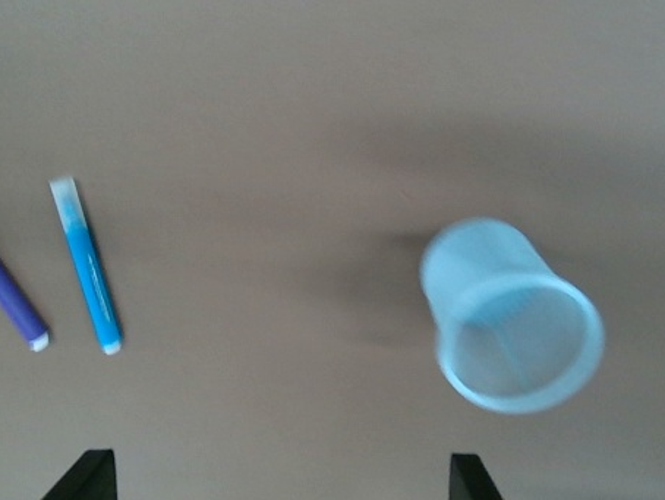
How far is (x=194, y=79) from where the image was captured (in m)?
0.355

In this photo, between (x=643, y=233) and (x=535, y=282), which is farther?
(x=643, y=233)

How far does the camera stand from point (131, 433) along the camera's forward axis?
466 millimetres

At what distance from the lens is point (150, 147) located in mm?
372

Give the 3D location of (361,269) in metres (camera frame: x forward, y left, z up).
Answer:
(0.406, -0.020, -0.014)

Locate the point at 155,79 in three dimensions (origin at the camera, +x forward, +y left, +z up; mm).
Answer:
(355, 111, 106)

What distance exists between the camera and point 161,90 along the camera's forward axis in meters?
0.357

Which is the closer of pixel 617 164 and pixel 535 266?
pixel 535 266

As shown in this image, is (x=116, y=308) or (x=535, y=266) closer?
(x=535, y=266)

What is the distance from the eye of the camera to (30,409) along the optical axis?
0.457 m

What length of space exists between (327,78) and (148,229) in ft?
0.527

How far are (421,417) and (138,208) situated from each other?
27.2 centimetres

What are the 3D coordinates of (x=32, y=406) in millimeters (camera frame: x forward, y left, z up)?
(456, 245, -128)

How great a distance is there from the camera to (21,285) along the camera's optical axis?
0.412 meters

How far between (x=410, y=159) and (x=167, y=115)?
16.0 cm

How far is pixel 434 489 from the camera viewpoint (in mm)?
490

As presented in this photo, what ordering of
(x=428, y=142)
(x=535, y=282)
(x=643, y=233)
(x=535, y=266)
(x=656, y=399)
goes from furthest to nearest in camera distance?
(x=656, y=399)
(x=643, y=233)
(x=428, y=142)
(x=535, y=266)
(x=535, y=282)

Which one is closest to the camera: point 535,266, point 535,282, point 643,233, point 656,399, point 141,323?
point 535,282

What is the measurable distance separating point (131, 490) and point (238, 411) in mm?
134

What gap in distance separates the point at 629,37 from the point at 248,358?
33.7cm

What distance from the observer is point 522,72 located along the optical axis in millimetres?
353

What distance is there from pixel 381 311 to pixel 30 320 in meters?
0.260

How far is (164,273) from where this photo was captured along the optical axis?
40.8cm
